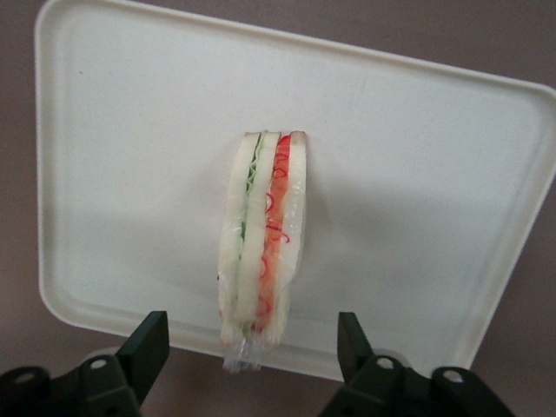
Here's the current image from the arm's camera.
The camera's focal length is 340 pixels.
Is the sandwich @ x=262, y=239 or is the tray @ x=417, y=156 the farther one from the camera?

The tray.

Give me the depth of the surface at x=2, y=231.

0.291 m.

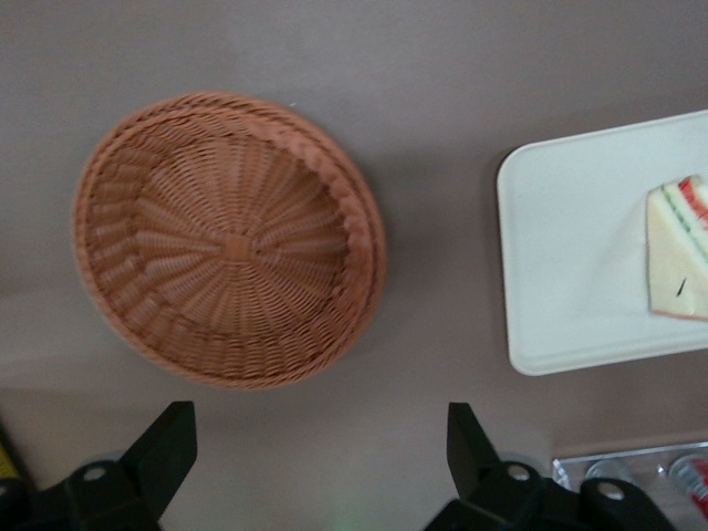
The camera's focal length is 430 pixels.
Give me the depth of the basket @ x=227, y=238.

0.437 m.

